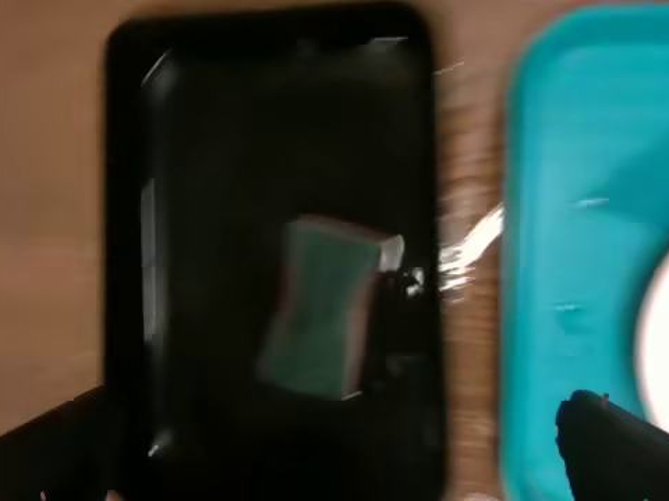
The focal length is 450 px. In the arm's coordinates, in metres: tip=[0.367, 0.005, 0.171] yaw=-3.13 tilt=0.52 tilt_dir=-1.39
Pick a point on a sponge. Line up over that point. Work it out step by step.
Sponge: pixel (319, 309)
Spot straight below the gripper: (368, 325)
Error right in the image ≈ -0.027 m
Error up in the image ≈ 0.008 m
Image right, in the arm's axes = (cos(yaw), sin(yaw)) = (cos(-3.13), sin(-3.13)) = (-1.000, -0.012)
Image up, in the arm's axes = (-sin(yaw), cos(yaw)) = (0.012, -1.000)
Move = error right * image right + error up * image up = -0.027 * (-1.000, -0.012) + 0.008 * (0.012, -1.000) = (0.027, -0.008) m
Goal = tip + move = (0.367, 0.005) + (0.027, -0.008) = (0.394, -0.003) m
Distance to move = sqrt(0.027^2 + (-0.008)^2) = 0.028 m
Already lined up (within 0.02 m)? 0.028 >= 0.02, so no
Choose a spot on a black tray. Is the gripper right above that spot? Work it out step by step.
Black tray: pixel (216, 153)
Spot straight below the gripper: (368, 325)
Error right in the image ≈ -0.094 m
Error up in the image ≈ 0.102 m
Image right, in the arm's axes = (cos(yaw), sin(yaw)) = (cos(-3.13), sin(-3.13)) = (-1.000, -0.012)
Image up, in the arm's axes = (-sin(yaw), cos(yaw)) = (0.012, -1.000)
Move = error right * image right + error up * image up = -0.094 * (-1.000, -0.012) + 0.102 * (0.012, -1.000) = (0.095, -0.101) m
Goal = tip + move = (0.367, 0.005) + (0.095, -0.101) = (0.462, -0.096) m
Distance to move = sqrt(0.095^2 + (-0.101)^2) = 0.139 m
Lined up (within 0.02 m)? 0.139 >= 0.02, so no
